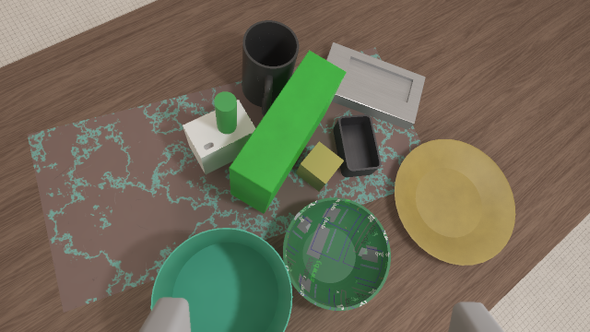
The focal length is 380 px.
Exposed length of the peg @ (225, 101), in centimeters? around 6 cm
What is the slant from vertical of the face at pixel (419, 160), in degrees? around 62°
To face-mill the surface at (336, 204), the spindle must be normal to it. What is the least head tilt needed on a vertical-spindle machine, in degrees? around 68°
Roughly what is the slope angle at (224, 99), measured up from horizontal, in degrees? around 0°
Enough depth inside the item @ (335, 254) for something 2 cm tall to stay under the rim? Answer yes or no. yes
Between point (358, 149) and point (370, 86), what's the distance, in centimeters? around 10 cm
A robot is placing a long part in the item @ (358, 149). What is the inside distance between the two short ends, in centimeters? around 8 cm
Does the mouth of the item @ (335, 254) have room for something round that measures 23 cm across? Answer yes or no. no
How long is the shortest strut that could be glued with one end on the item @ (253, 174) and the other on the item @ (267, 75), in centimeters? around 1 cm
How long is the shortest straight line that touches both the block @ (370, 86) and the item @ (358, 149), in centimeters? around 2 cm
